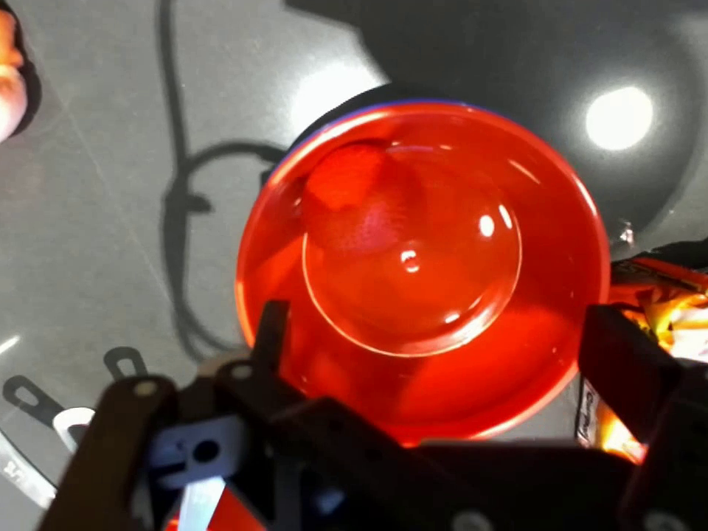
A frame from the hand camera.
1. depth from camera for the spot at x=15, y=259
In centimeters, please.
26.7 cm
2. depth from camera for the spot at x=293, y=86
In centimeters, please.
23.5 cm
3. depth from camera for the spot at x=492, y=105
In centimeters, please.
23.4 cm
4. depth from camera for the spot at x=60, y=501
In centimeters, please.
7.8 cm
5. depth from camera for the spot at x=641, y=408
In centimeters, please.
13.2 cm
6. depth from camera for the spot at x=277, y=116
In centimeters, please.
24.0 cm
